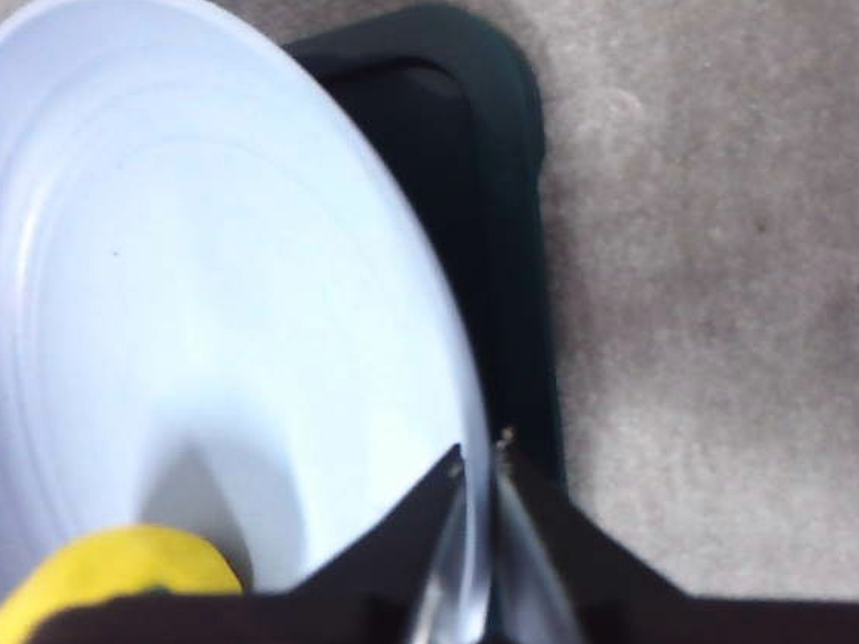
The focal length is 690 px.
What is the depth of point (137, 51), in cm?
15.7
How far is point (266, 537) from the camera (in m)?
0.18
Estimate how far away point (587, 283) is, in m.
0.15
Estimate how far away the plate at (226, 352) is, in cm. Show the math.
True size ≈ 13.5 cm
Opposite edges: (234, 17), (234, 563)
Size in pixels = 563 - 17 = 546 px
Distance = focal length × true size / size in pixels = 690 × 13.5 / 546 = 17.1 cm
